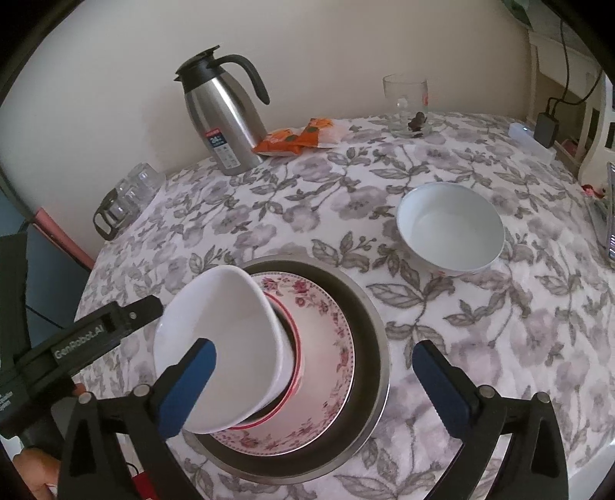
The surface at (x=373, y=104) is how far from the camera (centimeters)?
The camera is 44.2 cm from the surface at (x=373, y=104).
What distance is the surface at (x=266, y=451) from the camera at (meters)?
Maybe 0.153 m.
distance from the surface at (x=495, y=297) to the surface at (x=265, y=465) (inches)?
Around 10.9 in.
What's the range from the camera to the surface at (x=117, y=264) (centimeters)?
That's 45.2 cm.
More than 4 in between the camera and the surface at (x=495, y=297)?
yes
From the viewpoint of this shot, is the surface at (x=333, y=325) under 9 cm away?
no
